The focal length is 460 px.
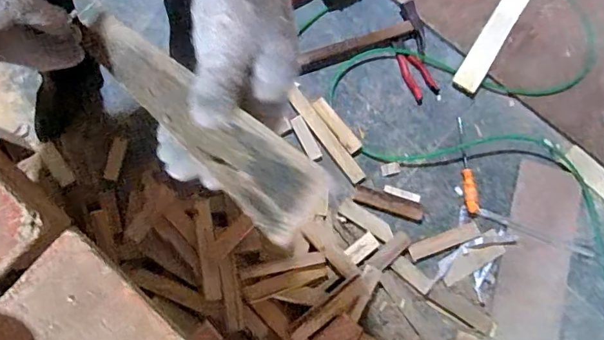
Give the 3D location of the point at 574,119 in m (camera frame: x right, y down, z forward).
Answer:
(0.665, -0.130, 1.203)

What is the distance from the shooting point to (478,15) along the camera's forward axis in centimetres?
124.5

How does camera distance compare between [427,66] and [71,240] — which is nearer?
[71,240]

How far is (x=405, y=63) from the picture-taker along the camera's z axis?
1.198m

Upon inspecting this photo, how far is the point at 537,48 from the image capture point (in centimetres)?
127.7

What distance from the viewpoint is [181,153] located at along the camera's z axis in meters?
0.297

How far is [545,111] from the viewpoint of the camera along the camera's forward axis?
120.3cm

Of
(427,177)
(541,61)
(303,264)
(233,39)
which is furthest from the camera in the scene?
(541,61)

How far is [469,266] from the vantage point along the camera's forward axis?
43.85 inches

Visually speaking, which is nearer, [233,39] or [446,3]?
[233,39]

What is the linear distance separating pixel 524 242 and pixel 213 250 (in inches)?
28.19

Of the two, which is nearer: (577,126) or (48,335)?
(48,335)

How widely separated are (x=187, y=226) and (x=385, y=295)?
47.1 centimetres

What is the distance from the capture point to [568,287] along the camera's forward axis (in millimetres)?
1133

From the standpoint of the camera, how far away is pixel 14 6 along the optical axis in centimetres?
33.9

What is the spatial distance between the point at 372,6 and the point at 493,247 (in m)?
0.662

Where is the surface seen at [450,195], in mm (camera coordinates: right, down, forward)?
(349, 58, 1144)

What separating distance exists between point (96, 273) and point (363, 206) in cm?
88.5

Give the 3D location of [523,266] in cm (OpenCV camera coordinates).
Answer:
(49.7, 21.6, 112.5)

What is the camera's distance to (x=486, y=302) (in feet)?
3.624

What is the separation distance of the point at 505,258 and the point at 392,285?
27.2 centimetres

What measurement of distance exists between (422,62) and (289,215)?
1.066 metres

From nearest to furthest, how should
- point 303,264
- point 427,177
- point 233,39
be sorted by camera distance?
point 233,39
point 303,264
point 427,177
